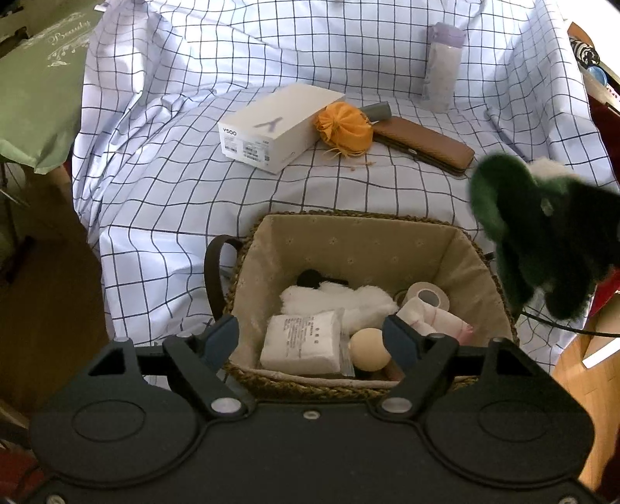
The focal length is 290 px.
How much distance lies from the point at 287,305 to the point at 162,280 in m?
0.17

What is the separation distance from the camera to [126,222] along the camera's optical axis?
0.960ft

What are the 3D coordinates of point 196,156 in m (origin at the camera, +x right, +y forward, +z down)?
(-0.161, 0.362, -0.133)

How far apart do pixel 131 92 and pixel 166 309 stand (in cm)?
34.9

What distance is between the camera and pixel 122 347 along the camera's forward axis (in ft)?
0.26

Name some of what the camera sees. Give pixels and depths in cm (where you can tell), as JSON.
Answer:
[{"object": "orange pouch", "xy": [345, 126], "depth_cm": 33.9}, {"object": "green bag", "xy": [35, 89]}, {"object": "pale bottle", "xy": [442, 66], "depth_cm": 40.9}, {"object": "white box", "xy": [279, 126], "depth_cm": 31.2}, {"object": "brown case", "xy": [426, 145], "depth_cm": 35.0}, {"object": "woven basket", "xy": [349, 217], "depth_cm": 29.1}]

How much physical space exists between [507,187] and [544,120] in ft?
1.28

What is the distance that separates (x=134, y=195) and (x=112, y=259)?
86mm

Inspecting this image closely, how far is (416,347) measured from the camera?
0.324 feet

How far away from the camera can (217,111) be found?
43.9 centimetres

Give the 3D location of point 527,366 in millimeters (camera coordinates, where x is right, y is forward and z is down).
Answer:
(67, 66, 35)

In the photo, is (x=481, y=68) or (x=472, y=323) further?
(x=481, y=68)

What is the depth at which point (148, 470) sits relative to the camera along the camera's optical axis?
36 mm

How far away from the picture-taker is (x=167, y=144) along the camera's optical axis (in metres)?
0.37

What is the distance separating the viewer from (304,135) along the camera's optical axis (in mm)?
344

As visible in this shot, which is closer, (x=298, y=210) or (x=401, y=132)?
(x=298, y=210)

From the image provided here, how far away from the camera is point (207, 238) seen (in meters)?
0.29

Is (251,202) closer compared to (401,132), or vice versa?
(251,202)
